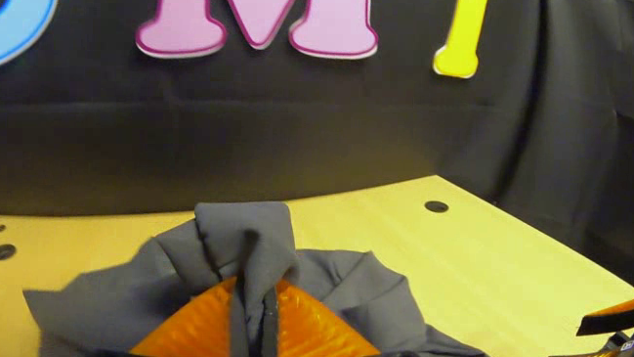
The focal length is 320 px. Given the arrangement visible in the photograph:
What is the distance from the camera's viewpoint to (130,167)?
0.425 metres

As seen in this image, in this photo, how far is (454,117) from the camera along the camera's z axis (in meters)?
0.643

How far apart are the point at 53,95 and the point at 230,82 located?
0.258 meters

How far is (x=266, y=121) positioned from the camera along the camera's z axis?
1.531ft

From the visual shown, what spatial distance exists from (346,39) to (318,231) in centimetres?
35.6

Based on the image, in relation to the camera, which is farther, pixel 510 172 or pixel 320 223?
pixel 510 172

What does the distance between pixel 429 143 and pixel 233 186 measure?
42.4 cm

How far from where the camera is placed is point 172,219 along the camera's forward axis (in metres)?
0.512

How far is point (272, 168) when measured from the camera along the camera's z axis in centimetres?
53.0

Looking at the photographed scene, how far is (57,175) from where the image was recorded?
375mm

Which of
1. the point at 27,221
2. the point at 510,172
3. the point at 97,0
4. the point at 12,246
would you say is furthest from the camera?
the point at 510,172

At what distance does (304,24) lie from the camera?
388 millimetres

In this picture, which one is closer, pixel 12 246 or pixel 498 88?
pixel 12 246

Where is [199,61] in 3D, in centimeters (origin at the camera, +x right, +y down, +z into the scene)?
(-15.1, -17.6, 36.4)

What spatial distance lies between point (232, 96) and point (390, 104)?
28.3 centimetres

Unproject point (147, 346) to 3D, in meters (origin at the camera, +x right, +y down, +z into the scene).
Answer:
(-0.051, 0.067, 0.079)

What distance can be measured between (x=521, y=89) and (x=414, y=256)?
23.80 inches

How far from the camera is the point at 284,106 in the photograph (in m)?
0.459

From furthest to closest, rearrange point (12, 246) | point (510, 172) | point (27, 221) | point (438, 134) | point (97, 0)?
point (510, 172) → point (438, 134) → point (27, 221) → point (12, 246) → point (97, 0)

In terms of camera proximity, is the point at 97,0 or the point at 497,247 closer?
the point at 97,0

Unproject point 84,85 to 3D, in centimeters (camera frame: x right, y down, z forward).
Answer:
(-30.4, -13.4, 31.1)

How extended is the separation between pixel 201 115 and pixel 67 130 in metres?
0.207

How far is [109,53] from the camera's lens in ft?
0.995
